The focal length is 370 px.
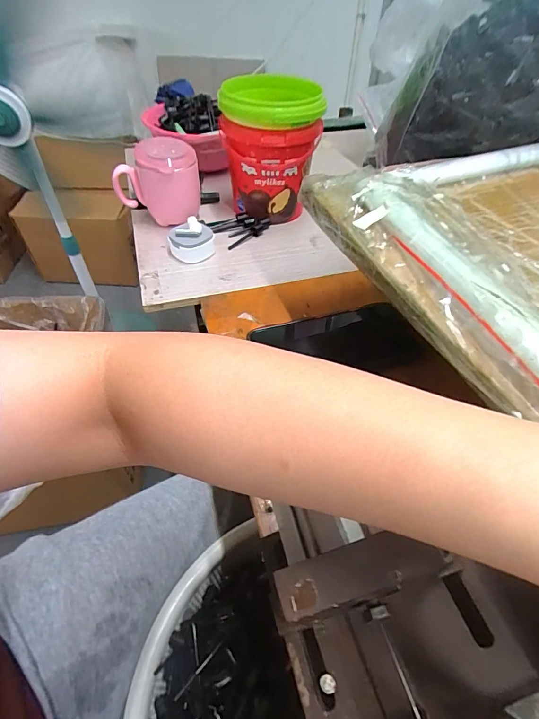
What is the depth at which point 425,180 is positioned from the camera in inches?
12.15

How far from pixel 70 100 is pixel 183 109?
127.0 cm

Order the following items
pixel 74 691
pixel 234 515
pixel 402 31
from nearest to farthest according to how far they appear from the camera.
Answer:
pixel 74 691
pixel 234 515
pixel 402 31

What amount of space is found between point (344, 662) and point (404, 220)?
0.893ft

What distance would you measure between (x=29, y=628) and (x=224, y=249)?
0.449 meters

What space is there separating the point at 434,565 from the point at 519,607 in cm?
8.6

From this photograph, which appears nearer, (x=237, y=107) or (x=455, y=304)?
(x=455, y=304)

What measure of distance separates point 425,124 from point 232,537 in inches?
19.51

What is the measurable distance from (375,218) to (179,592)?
1.327 ft

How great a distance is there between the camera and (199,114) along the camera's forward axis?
617 mm

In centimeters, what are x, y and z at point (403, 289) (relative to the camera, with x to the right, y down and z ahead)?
(8.5, -4.4, 23.5)

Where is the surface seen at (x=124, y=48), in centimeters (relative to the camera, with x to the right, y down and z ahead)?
(-46.8, -100.3, 119.6)

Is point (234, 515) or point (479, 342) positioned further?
point (234, 515)

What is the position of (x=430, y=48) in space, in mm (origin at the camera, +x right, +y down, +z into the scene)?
(170, -329, 391)

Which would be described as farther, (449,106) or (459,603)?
(449,106)

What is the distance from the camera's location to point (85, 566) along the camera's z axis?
35.9 cm

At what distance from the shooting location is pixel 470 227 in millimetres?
276

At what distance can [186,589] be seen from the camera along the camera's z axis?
392 mm

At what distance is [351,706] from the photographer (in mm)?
185

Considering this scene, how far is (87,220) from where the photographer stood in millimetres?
1404

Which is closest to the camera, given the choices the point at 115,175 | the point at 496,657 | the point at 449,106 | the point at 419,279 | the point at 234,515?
the point at 496,657

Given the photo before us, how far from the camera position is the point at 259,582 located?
396mm

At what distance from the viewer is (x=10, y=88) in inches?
28.18
